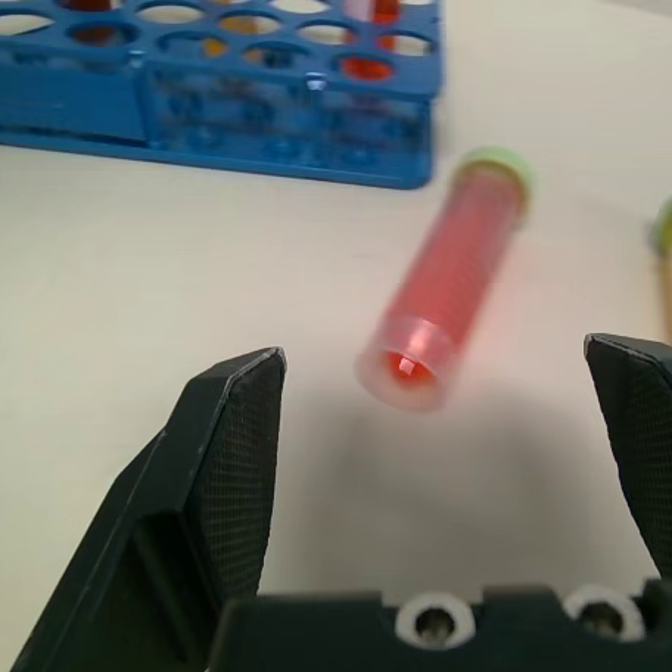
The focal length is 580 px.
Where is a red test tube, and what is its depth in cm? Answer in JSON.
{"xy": [407, 367], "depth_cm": 18.1}
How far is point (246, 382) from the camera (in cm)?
8.2
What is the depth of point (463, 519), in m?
0.147
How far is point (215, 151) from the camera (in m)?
0.252
